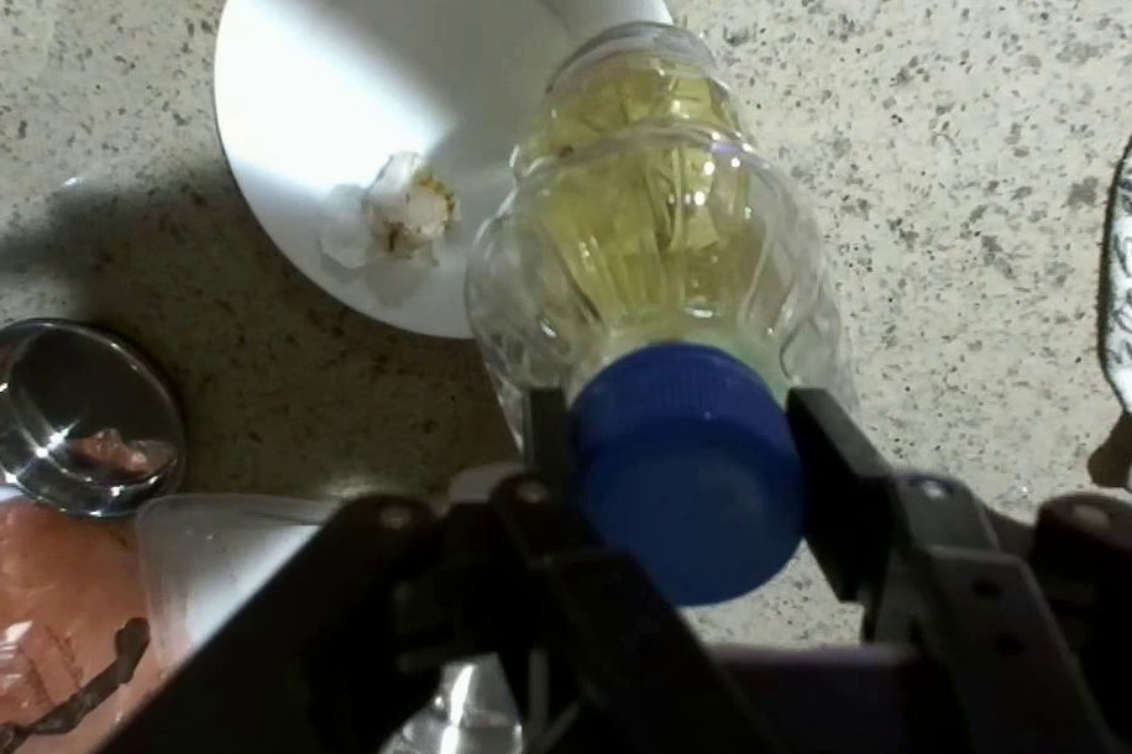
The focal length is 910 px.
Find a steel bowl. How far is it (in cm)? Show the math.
Location: (76, 413)
Edges: (22, 320), (130, 514)
Size in pixels = sqrt((130 - 22)^2 + (514 - 320)^2) = 222 px
Real size: about 13.0 cm
Distance = focal length * real size / size in pixels = 910 * 13.0 / 222 = 53.3 cm
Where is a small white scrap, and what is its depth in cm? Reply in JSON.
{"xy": [409, 207], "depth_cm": 42.6}
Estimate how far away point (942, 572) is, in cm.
9.9
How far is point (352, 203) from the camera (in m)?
0.45
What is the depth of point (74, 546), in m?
0.55
